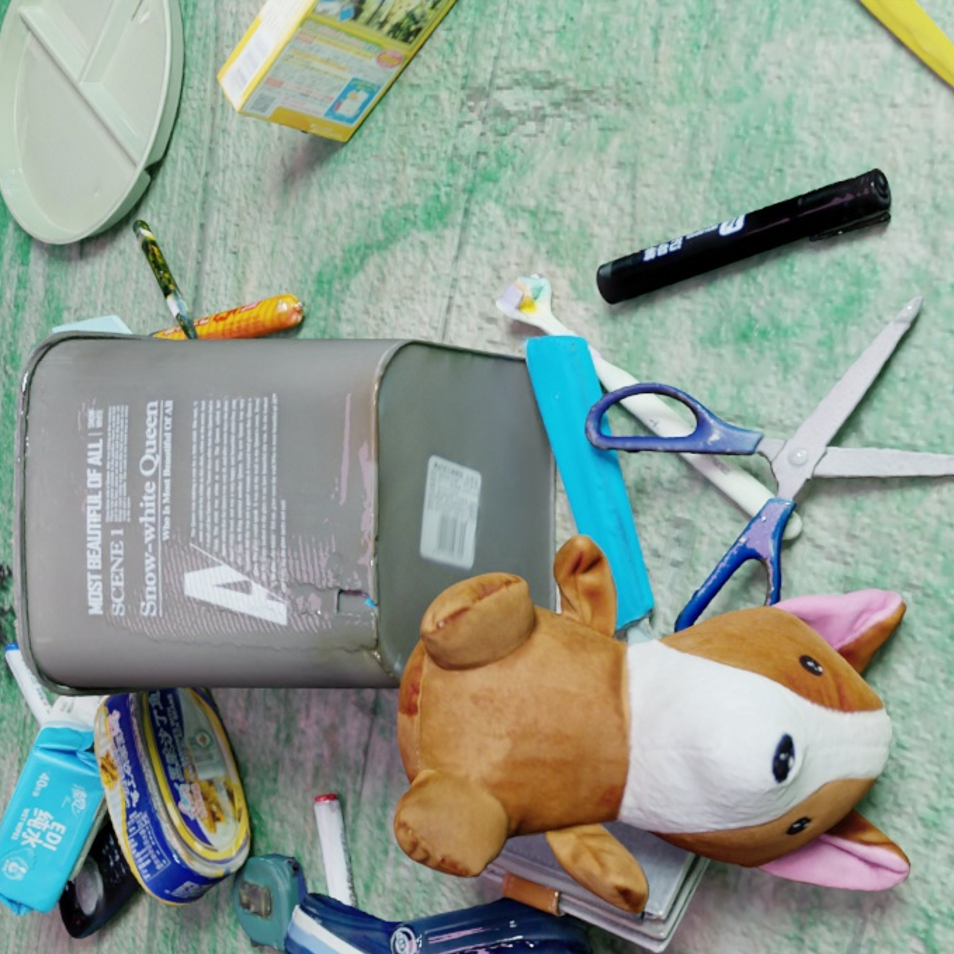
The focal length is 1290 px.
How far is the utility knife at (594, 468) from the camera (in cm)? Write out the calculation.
Opposite edges: (553, 335), (627, 629)
True size across the view ~ 14.2 cm
Apparent size = sqrt((627 - 553)**2 + (629 - 335)**2) = 303 px
Depth = focal length * true size / apparent size = 1290 * 14.2 / 303 = 60.5 cm
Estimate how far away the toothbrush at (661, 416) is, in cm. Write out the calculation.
Opposite edges: (509, 284), (802, 524)
True size across the view ~ 17.5 cm
Apparent size = sqrt((802 - 509)**2 + (524 - 284)**2) = 379 px
Depth = focal length * true size / apparent size = 1290 * 17.5 / 379 = 59.6 cm
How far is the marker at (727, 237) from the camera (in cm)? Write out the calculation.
Opposite edges: (599, 289), (890, 191)
True size across the view ~ 13.4 cm
Apparent size = sqrt((890 - 599)**2 + (289 - 191)**2) = 307 px
Depth = focal length * true size / apparent size = 1290 * 13.4 / 307 = 56.3 cm
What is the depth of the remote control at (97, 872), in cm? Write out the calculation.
Opposite edges: (106, 817), (76, 938)
True size across the view ~ 8.8 cm
Apparent size = sqrt((106 - 76)**2 + (938 - 817)**2) = 125 px
Depth = focal length * true size / apparent size = 1290 * 8.8 / 125 = 90.8 cm
